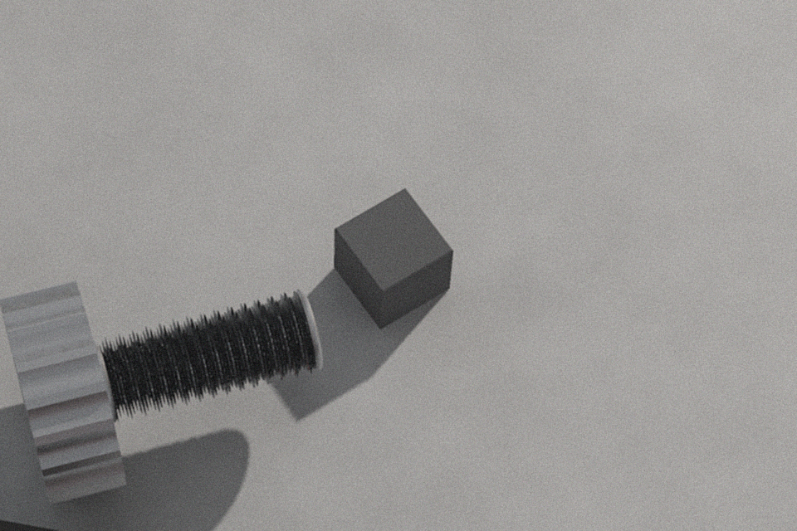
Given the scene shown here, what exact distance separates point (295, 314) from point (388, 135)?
0.075m

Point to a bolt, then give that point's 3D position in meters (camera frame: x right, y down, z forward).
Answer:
(100, 382), at (-0.064, 0.025, 0.567)

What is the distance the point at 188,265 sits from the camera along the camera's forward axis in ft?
2.074

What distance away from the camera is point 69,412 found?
56.8 cm

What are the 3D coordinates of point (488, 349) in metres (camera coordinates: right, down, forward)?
(0.021, 0.020, 0.624)

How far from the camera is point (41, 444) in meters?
0.567

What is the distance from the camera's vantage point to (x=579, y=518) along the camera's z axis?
60.5 cm

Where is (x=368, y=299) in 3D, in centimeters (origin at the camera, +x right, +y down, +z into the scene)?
(-0.7, 0.8, 62.1)

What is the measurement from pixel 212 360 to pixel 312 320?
0.080ft

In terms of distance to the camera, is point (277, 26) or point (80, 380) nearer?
point (80, 380)

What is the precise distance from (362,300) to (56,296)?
82 mm

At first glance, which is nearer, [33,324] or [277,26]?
[33,324]

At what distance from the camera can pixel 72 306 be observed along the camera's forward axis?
0.577 m

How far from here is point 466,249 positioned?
63.6 centimetres

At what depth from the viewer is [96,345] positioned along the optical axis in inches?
23.08

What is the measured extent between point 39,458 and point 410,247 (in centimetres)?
10.3

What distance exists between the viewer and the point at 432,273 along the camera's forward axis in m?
0.617
